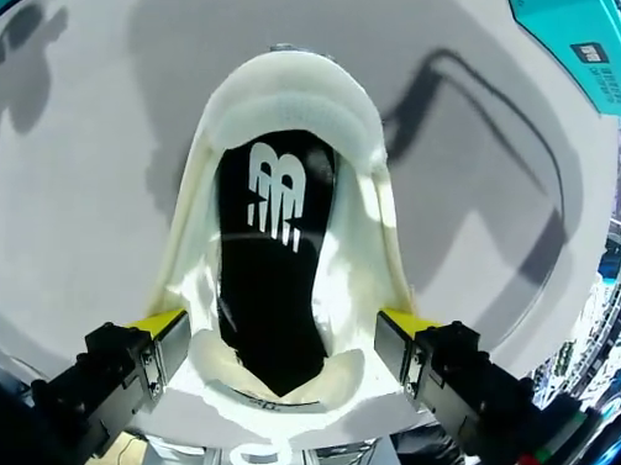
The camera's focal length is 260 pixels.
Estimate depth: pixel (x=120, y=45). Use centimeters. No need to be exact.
12 cm.
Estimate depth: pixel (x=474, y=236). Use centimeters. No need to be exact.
22 cm.
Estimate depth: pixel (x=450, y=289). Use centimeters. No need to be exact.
23 cm.
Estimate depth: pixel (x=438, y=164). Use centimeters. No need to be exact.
19 cm.
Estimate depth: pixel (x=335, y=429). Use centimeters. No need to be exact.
28 cm.
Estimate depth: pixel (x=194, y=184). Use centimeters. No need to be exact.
9 cm.
